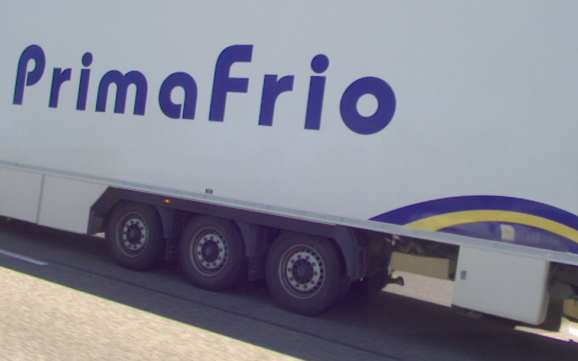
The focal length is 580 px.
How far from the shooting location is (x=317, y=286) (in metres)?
6.68

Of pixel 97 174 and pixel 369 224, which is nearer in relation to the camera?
pixel 369 224

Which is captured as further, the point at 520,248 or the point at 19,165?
the point at 19,165

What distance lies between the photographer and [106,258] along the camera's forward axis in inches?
337

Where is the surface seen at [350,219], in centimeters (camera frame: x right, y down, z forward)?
(65, 40, 636)

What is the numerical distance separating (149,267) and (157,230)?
74cm

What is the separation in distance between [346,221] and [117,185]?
3450mm

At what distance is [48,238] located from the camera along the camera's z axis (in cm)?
972

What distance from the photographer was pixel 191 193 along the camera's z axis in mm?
7393

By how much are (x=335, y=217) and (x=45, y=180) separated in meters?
4.85

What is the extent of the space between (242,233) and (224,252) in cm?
54

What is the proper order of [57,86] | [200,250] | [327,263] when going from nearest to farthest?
[327,263] → [200,250] → [57,86]

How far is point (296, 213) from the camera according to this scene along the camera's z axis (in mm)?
6663

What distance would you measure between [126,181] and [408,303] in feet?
13.8

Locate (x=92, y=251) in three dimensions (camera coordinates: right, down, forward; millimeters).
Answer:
(-3104, 1070, 9025)

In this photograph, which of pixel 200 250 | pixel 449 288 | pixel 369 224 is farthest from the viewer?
pixel 449 288

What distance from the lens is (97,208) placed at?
822 centimetres

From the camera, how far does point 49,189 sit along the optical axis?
872 cm

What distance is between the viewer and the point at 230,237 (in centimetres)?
718

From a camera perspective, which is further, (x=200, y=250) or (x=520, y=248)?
(x=200, y=250)

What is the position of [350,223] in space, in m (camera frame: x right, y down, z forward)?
(0.65, 0.45, 6.39)

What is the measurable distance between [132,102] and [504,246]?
16.7ft

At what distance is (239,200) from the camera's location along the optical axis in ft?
23.1
